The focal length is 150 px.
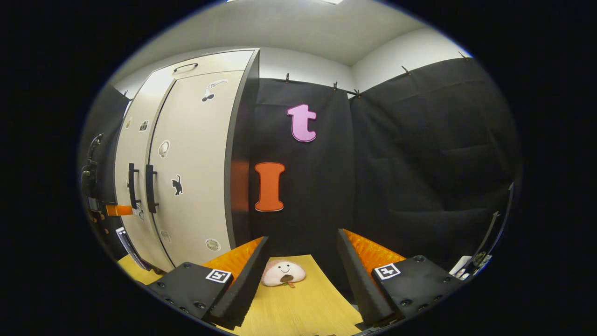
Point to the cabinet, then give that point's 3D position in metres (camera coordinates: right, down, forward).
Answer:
(196,154), at (-0.255, -0.049, 0.302)

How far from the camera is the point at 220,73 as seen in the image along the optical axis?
0.312 meters

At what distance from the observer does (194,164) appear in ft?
0.987

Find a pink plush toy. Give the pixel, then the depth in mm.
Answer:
[283,273], 517 mm

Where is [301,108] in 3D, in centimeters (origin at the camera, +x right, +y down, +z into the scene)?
(1.4, -50.3, 95.9)

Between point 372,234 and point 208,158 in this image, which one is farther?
point 372,234

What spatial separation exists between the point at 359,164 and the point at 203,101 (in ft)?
3.276

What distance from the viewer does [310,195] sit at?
91.7 cm

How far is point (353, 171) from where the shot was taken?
100.4cm

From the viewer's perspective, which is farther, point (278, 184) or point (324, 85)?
point (324, 85)

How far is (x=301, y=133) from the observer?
0.940 metres

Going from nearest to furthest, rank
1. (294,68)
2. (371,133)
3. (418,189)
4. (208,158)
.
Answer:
(208,158) < (418,189) < (371,133) < (294,68)

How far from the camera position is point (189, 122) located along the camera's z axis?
0.967 feet

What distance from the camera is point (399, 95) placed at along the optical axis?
2.424 ft

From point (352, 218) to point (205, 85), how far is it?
1158mm

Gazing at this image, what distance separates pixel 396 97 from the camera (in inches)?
29.89

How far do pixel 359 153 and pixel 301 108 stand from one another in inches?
21.76

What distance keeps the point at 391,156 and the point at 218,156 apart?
3.047 feet

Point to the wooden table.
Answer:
(303, 312)

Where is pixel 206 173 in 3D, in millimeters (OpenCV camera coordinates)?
(-222, 6, 310)
